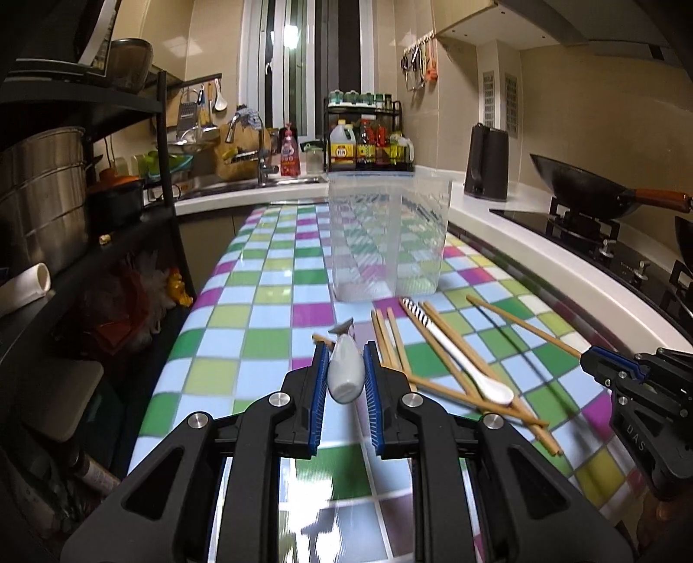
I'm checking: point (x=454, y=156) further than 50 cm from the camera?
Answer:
yes
